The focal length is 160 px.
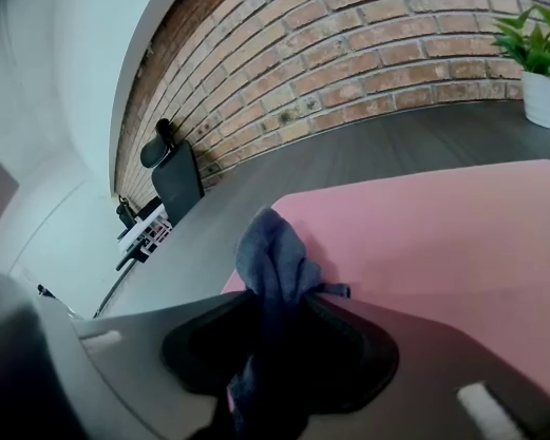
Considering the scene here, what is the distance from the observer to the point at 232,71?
1.292 ft

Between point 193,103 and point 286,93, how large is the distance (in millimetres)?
414

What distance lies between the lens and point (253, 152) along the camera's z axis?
60.9 cm

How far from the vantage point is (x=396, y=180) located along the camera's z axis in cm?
15.8

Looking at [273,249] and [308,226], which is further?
[308,226]

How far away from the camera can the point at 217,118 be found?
55.3cm

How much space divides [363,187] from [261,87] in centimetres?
46.6

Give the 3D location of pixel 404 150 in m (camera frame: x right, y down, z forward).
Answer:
(0.199, -0.106, 0.190)

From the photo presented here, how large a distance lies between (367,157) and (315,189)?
105 millimetres

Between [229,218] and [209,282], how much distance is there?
5.40 inches

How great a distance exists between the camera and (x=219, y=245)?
25.2cm

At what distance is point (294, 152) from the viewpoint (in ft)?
1.384

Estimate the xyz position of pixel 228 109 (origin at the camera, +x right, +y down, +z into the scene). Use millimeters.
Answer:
(-175, -408, 506)

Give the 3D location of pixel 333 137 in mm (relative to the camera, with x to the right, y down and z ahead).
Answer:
(150, -213, 369)

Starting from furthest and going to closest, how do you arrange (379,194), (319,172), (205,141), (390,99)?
(205,141) > (390,99) > (319,172) > (379,194)

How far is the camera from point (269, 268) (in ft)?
0.355

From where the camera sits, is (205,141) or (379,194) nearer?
(379,194)

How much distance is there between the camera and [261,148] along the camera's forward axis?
58.0 cm

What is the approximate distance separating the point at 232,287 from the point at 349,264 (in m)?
0.124

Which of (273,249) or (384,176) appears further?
(384,176)

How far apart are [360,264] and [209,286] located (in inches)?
6.95

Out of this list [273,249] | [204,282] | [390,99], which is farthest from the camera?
[390,99]

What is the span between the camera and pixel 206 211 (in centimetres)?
40.9
